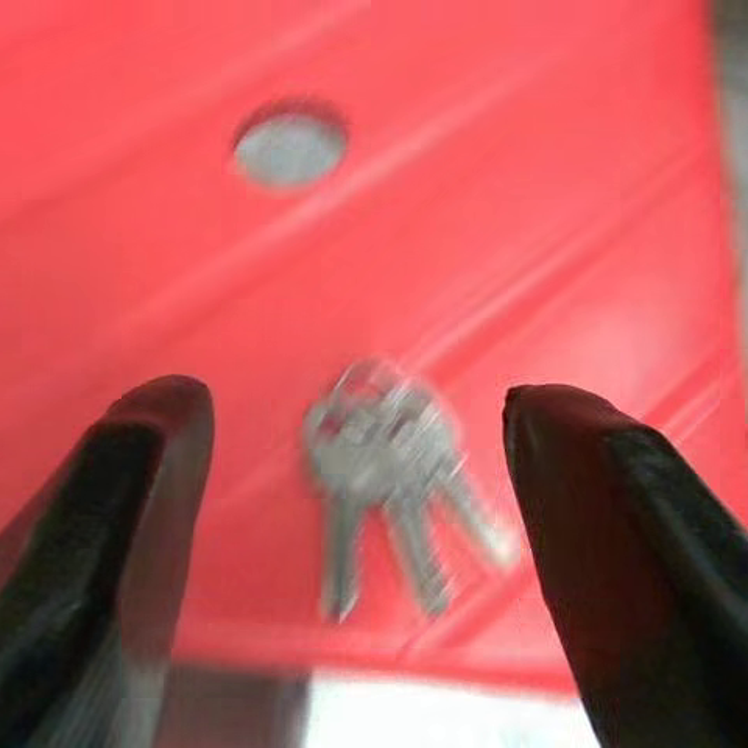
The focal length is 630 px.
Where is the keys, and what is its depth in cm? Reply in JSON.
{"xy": [387, 468], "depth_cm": 14.3}
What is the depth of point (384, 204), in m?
0.169
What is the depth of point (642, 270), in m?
0.167
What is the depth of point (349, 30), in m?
0.184
